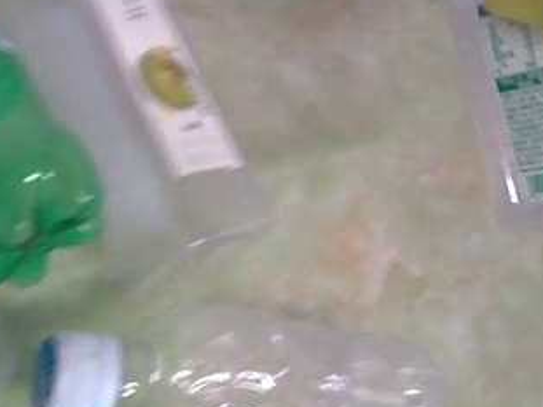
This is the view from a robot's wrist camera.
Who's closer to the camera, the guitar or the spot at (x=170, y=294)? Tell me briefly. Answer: I don't see a guitar.
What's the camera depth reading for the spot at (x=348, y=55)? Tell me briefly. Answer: The z-distance from the camera to the spot at (x=348, y=55) is 18.4 in.
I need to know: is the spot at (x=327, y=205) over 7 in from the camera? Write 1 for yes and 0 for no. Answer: 1
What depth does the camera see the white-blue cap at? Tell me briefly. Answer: From the lens, the white-blue cap is about 8.5 in away.
